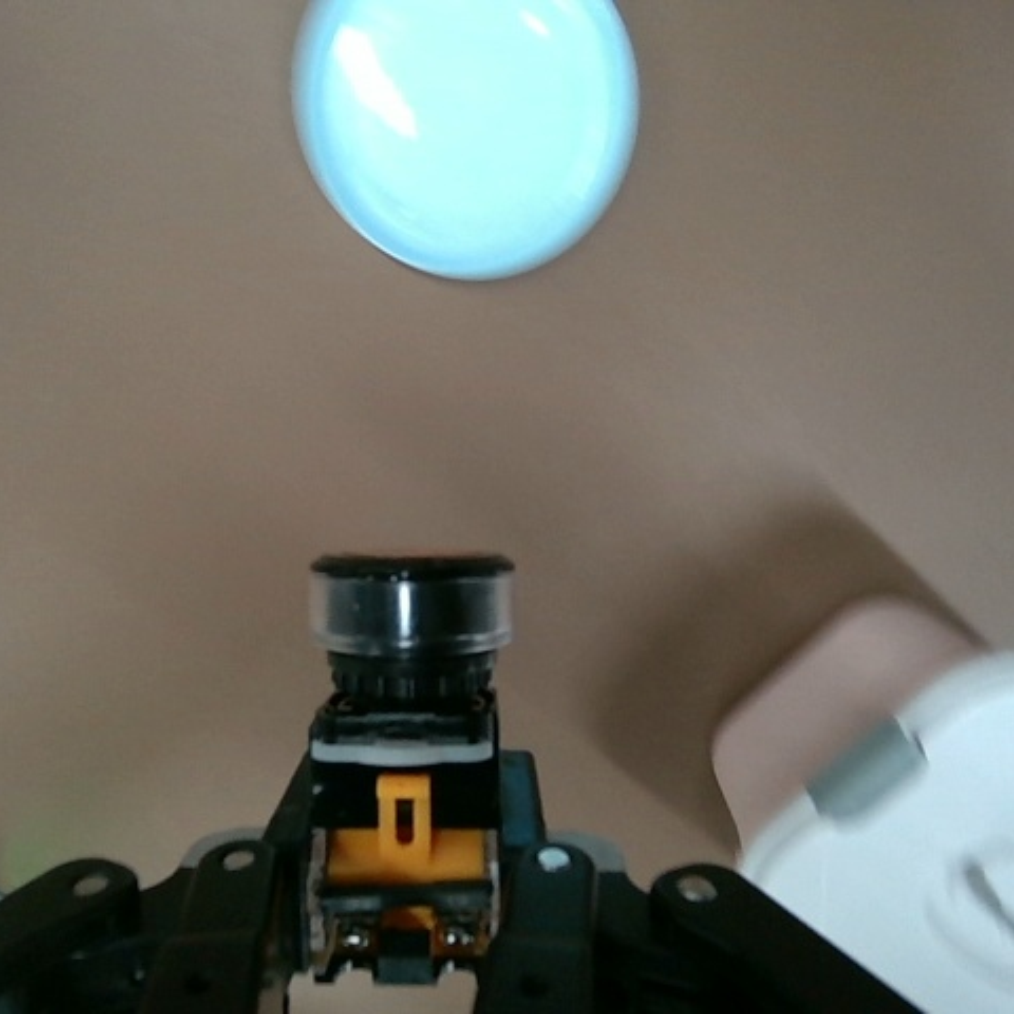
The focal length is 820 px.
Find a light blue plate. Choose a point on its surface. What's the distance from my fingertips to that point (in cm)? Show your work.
Where the fingertips would meet: pixel (415, 825), depth ~ 16.4 cm
Light blue plate: pixel (467, 125), depth ~ 47.7 cm
Ahead = object depth - fingertip depth = 47.7 - 16.4 = 31.3 cm
Right of the fingertips ~ 1.1 cm
Down from the fingertips ~ -29.1 cm
Total distance = sqrt(ahead**2 + right**2 + down**2) = sqrt(31.3**2 + 1.1**2 + (-29.1)**2) = 42.8 cm
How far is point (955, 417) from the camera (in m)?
0.554
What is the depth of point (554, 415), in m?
0.540
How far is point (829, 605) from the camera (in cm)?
59.7
